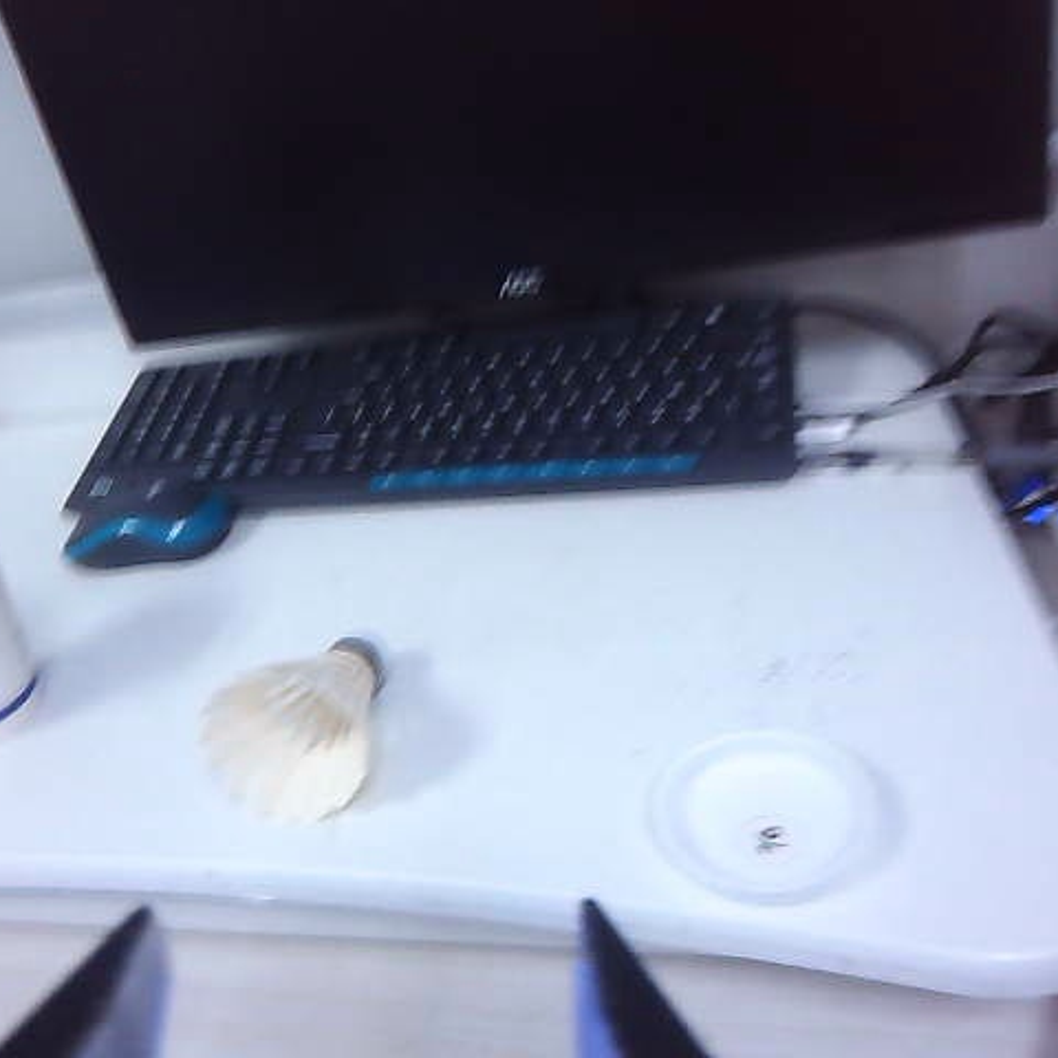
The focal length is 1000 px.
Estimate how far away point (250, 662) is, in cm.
46.6
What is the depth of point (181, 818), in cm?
38.5
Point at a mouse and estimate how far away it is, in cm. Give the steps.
Location: (177, 519)
Edge pixels: (73, 532), (233, 513)
Apparent size = √((233 − 73)² + (532 − 513)²) = 161 px
Real size ≈ 8.7 cm
Distance from the camera = focal length × real size ÷ apparent size = 1000 × 8.7 ÷ 161 = 54.0 cm
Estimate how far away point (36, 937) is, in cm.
41.7
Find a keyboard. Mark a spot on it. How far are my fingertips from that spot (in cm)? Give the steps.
Where the fingertips would meet: pixel (377, 916), depth ≈ 9.6 cm
Keyboard: pixel (662, 395), depth ≈ 54.8 cm
Ahead = object depth − fingertip depth = 54.8 − 9.6 = 45.2 cm
Right of the fingertips ≈ 11.4 cm
Down from the fingertips ≈ -10.8 cm
Distance = √(ahead² + right² + down²) = √(45.2² + 11.4² + (-10.8)²) = 47.9 cm
